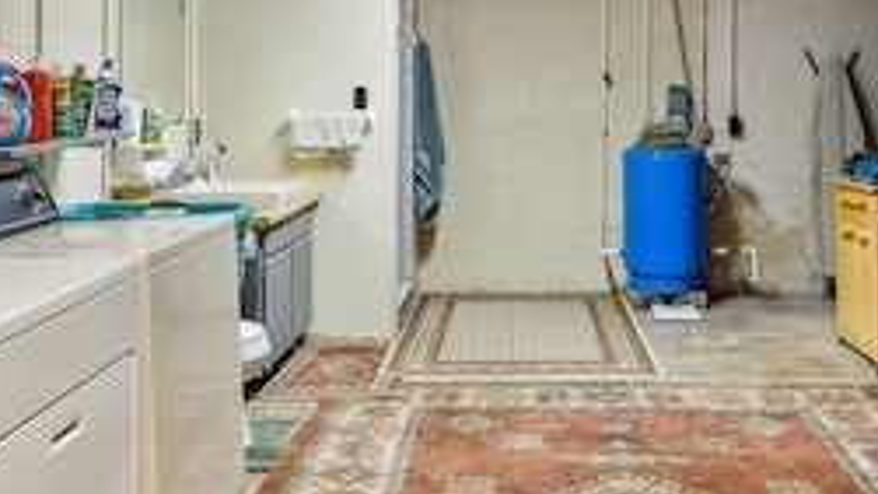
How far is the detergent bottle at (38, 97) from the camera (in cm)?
285.2
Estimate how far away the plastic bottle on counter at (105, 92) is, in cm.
325.3
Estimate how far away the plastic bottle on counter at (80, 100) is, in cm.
307.4
